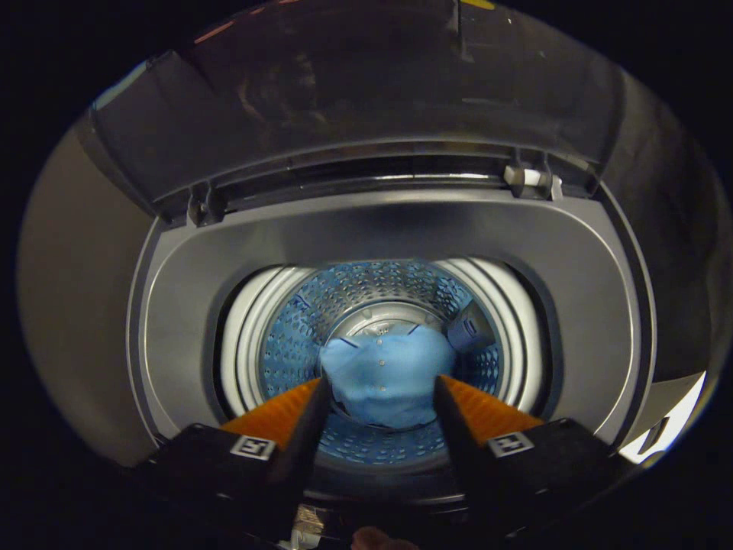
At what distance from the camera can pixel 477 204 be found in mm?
86

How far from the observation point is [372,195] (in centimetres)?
9.4

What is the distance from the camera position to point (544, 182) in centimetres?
7.7

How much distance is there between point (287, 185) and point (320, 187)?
1.7 cm

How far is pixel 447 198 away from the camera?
0.088m

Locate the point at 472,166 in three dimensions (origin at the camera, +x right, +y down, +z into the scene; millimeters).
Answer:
(42, -52, 87)

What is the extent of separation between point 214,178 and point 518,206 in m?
0.138

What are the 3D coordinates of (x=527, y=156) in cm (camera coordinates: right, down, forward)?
(6.3, -5.7, 7.5)

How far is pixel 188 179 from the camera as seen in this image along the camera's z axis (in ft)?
0.309

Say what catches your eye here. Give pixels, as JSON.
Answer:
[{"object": "grey top-loading washing machine", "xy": [392, 229]}, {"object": "light blue buttoned shirt", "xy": [384, 374]}, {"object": "round perforated metal drum", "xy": [361, 294]}]

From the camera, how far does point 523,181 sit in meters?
0.080

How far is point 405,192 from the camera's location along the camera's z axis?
92 millimetres

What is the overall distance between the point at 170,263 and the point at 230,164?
7.1cm

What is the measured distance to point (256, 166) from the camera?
3.71 inches
